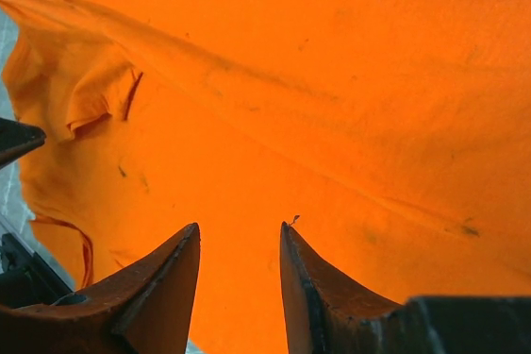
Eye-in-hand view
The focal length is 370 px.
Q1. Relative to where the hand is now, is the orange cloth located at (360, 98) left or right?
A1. Right.

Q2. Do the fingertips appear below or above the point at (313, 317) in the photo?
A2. Above.

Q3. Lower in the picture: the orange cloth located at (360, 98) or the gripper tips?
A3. The gripper tips.

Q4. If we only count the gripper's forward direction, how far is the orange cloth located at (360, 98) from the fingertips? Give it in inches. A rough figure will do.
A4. 3 inches.

